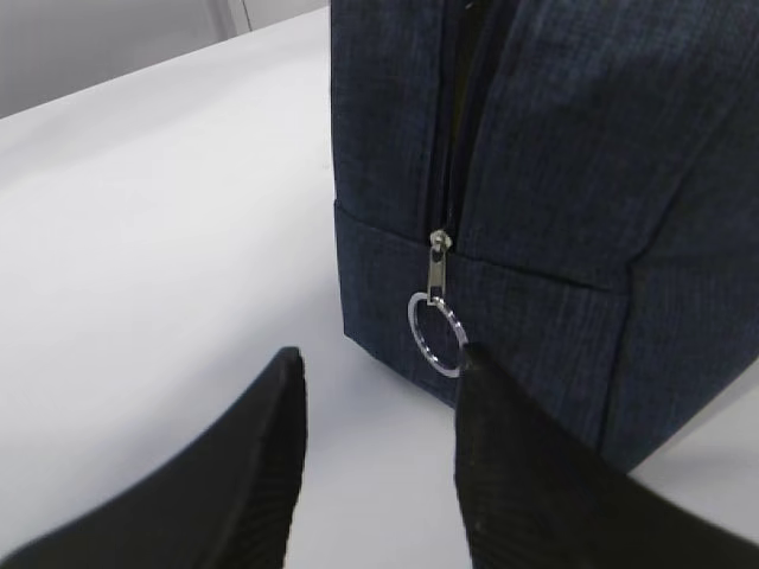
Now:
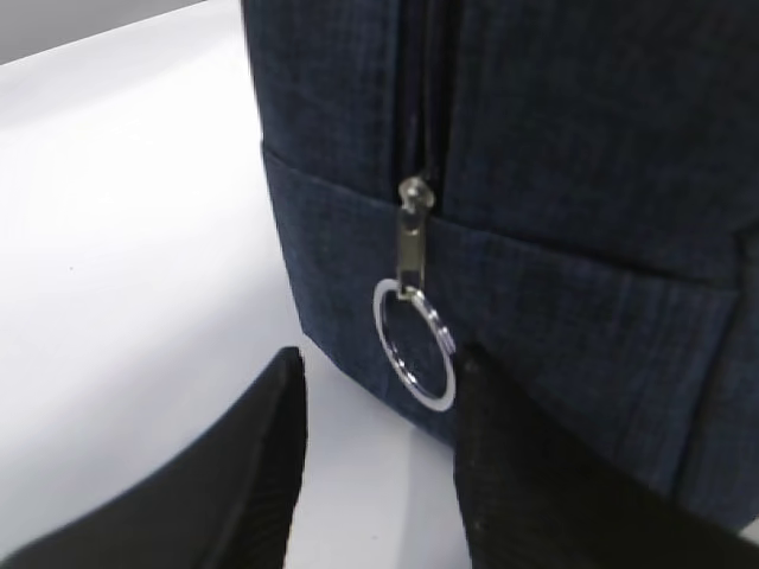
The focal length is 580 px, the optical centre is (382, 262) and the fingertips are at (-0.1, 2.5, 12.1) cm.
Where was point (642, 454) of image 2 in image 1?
[580, 401]
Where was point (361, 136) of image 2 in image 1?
[406, 204]
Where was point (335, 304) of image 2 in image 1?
[378, 310]
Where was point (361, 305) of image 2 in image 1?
[398, 311]
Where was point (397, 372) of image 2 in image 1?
[424, 355]
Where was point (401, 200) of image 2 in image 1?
[431, 243]
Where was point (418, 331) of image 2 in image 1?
[438, 326]
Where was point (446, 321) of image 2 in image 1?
[459, 318]
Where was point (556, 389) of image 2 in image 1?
[527, 362]
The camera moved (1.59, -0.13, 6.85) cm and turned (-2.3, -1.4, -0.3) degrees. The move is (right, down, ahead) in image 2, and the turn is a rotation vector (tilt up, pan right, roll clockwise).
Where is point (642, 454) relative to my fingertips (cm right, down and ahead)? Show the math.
Same point in image 1: (580, 401)
Lens distortion: small
With the camera's turn undone = (580, 401) rotated by (2.3, 1.4, 0.3) degrees = (593, 379)
Parallax in y = 379 - 454 = -75 px
Pixels from centre = 379 - 262 = 117 px
Depth = (focal length × move down - pixels from centre × move ahead) / parallax = (580 × (-0.13) - 117 × 6.85) / (-75) = (-75.4 - 801.45) / (-75) = -876.85 / (-75) = 11.7 cm
Right of the camera = (x - centre x) × depth / focal length = (642 - 382) × 11.7 / 580 = 5.2 cm
Down from the camera = (y - centre y) × depth / focal length = (454 - 262) × 11.7 / 580 = 3.9 cm
Offset = (right, down, depth) - fingertips = (5.2, 3.9, 11.7) - (-0.1, 2.5, 12.1) = (5.3, 1.4, -0.4) cm
Between the fingers? no
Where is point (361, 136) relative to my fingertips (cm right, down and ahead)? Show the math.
Same point in image 1: (406, 204)
Lens distortion: small
With the camera's turn undone = (406, 204) rotated by (2.3, 1.4, 0.3) degrees = (421, 180)
Parallax in x = 421 - 361 = 60 px
Pixels from centre = 421 - 382 = 39 px
Depth = (focal length × move right - pixels from centre × move ahead) / parallax = (580 × 1.59 - 39 × 6.85) / 60 = (922.2 - 267.15) / 60 = 655.05 / 60 = 10.9 cm
Right of the camera = (x - centre x) × depth / focal length = (361 - 382) × 10.9 / 580 = -0.4 cm
Down from the camera = (y - centre y) × depth / focal length = (136 - 262) × 10.9 / 580 = -2.4 cm
Offset = (right, down, depth) - fingertips = (-0.4, -2.4, 10.9) - (-0.1, 2.5, 12.1) = (-0.3, -4.9, -1.2) cm
Between the fingers? no
